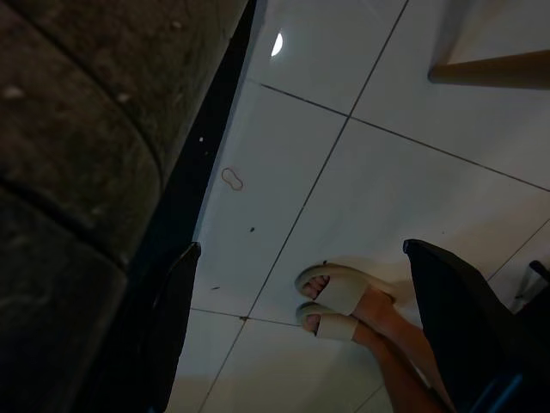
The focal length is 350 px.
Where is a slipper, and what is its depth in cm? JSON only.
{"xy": [337, 326], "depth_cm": 82.3}
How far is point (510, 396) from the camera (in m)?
0.068
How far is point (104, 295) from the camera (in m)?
0.074
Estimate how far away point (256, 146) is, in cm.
59.8
